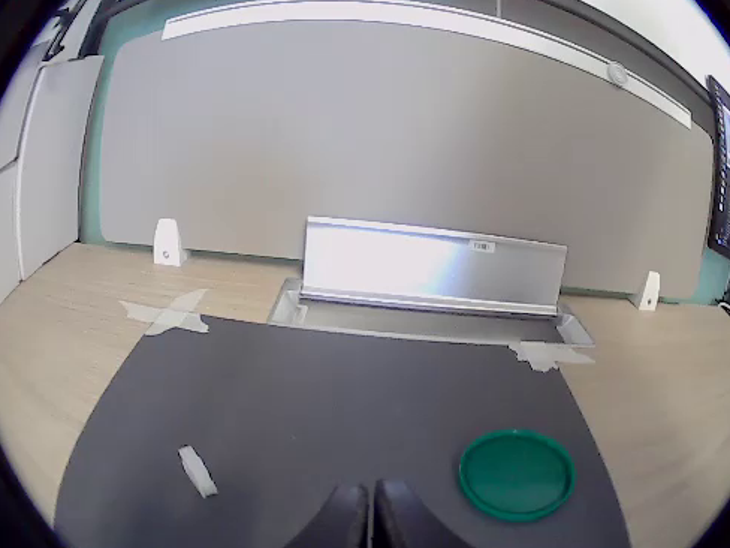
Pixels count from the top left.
<question>For my depth test, please say which of the tiny white terminal at (195, 470) and the flat round green lid at (515, 473) is the farther object.</question>
<answer>The flat round green lid is the farther one.</answer>
<question>How far off is the point at (551, 542) from whoever took this picture?</question>
<answer>17.4 cm from the camera.</answer>
<question>Looking at this photo, is the point at (68, 261) farther from the camera than the point at (235, 463)? (Y/N)</question>
<answer>Y</answer>
<question>Tell me the distance between the camera and the point at (379, 328).</question>
<answer>About 44.9 cm.</answer>
<question>By how much does the camera's distance to the point at (90, 156) exceed its distance to the point at (645, 30)?</question>
<answer>14.5 cm behind.</answer>
<question>How far is the point at (379, 328) away from the flat round green lid at (515, 473)?</question>
<answer>That's roughly 24.1 cm.</answer>
<question>So how far away from us is the point at (132, 490) in this picture?</question>
<answer>Roughly 17.5 cm.</answer>
